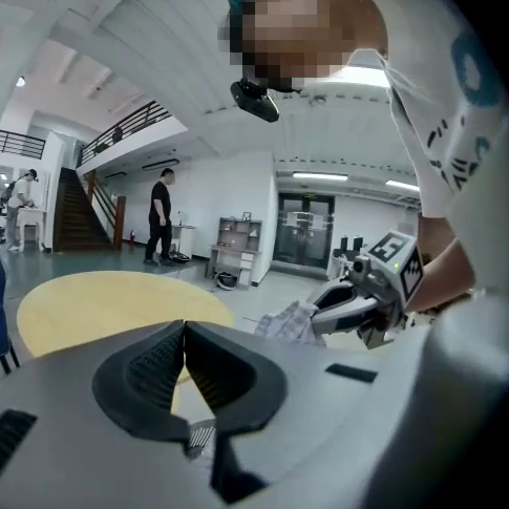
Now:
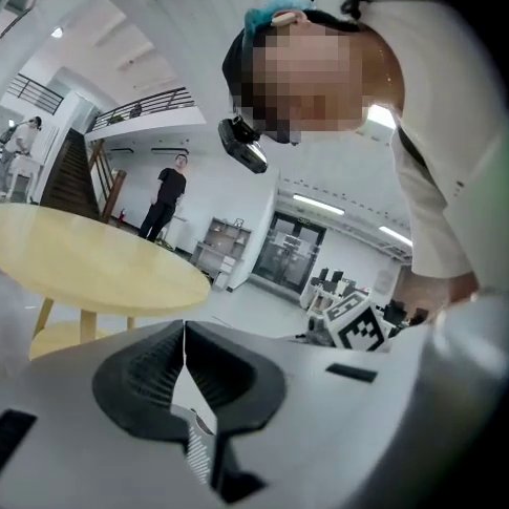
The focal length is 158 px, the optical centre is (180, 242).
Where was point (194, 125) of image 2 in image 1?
[177, 134]
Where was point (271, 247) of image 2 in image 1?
[285, 229]
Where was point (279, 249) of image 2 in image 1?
[294, 229]
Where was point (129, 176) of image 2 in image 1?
[129, 199]
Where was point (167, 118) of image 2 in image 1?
[149, 134]
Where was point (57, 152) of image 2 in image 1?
[55, 195]
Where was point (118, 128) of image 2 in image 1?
[105, 156]
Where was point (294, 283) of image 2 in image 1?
[318, 259]
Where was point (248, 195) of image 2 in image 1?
[248, 187]
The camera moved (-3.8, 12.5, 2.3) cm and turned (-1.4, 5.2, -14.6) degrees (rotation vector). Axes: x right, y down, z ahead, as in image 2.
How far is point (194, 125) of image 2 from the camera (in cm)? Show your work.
In image 1: (177, 134)
Lens distortion: too large to triangulate
Depth by eye ≈ 251.4 cm
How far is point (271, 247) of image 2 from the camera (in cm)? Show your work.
In image 1: (285, 229)
Lens distortion: too large to triangulate
Depth by eye ≈ 509.0 cm
